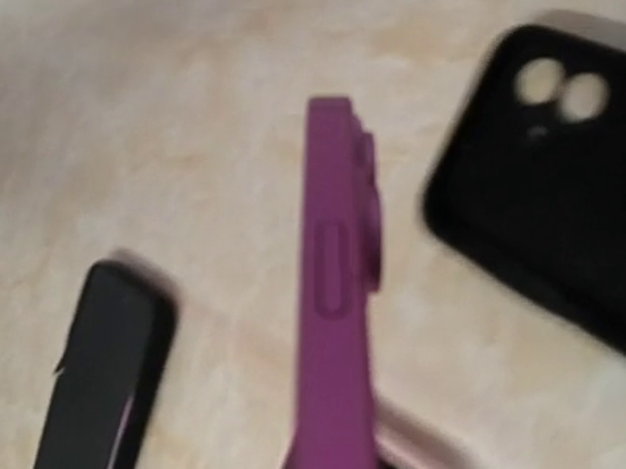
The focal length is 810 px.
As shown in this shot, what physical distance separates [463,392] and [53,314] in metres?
0.284

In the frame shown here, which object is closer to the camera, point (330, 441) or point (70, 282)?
point (330, 441)

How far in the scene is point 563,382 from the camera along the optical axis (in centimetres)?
22.9

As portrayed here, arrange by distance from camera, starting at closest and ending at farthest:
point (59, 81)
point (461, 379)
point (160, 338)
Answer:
point (461, 379) → point (160, 338) → point (59, 81)

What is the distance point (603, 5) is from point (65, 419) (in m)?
0.321

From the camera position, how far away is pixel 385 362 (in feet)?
0.911

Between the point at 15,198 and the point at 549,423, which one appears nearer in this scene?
the point at 549,423

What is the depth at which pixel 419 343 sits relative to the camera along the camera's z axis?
269mm

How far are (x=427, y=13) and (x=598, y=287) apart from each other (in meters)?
0.127

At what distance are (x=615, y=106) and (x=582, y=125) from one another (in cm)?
1.2

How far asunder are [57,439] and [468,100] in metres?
0.279

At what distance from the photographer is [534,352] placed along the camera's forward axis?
238 mm

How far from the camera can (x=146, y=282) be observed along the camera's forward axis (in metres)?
0.383

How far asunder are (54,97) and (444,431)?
0.362 meters

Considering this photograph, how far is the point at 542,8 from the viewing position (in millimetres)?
257

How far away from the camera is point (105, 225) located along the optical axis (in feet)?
1.412

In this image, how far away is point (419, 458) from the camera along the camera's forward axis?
0.252 meters

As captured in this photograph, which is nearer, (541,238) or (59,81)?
(541,238)

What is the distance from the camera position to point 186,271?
370mm

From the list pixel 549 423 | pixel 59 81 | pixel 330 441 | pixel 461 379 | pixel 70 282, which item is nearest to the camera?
pixel 330 441

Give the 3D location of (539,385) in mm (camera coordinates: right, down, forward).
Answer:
(68, 45, 234)

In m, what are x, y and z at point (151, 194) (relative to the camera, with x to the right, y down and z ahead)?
(-0.081, -0.020, 0.402)

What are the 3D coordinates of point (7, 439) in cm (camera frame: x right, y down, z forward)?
(-19.0, 12.7, 47.6)
